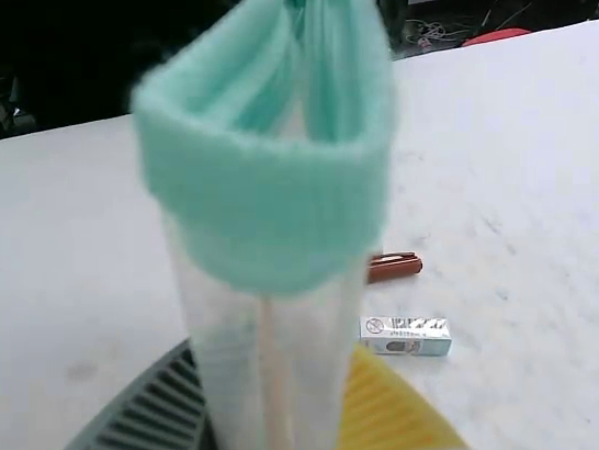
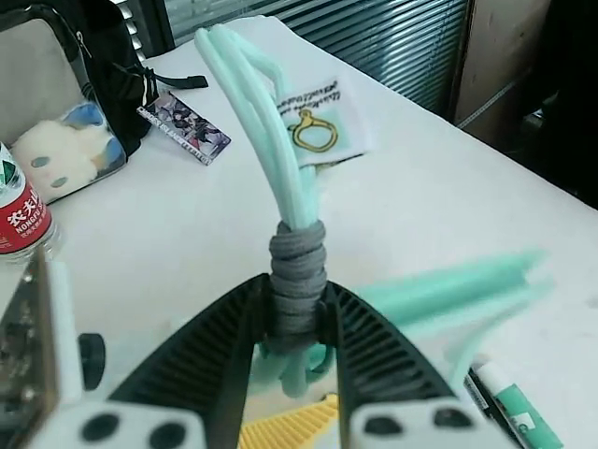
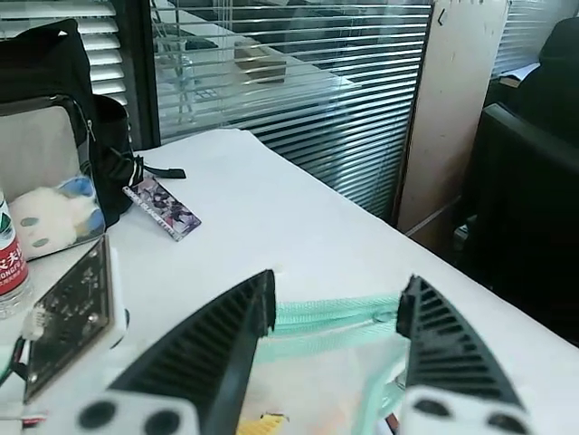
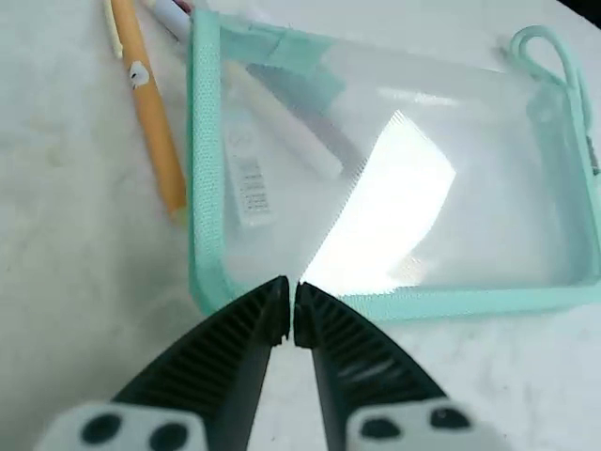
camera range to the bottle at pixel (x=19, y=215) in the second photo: 14.1 inches
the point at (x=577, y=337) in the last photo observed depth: 8.5 inches
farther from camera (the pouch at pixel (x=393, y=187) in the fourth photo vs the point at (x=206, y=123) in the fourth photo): the pouch at pixel (x=393, y=187) in the fourth photo
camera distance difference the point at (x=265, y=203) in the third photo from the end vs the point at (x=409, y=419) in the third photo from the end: 14.3 inches
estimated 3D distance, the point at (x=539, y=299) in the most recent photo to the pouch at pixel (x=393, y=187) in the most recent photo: 3.5 inches
